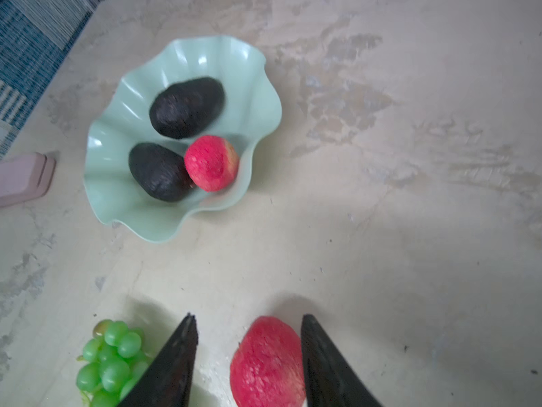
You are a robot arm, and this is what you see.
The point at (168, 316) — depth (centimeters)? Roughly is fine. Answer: 23 cm
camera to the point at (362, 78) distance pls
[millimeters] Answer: 270 mm
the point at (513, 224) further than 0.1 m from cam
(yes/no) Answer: yes
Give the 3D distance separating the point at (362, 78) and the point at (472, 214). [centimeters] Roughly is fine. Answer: 17 cm
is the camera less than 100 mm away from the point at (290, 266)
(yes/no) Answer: no
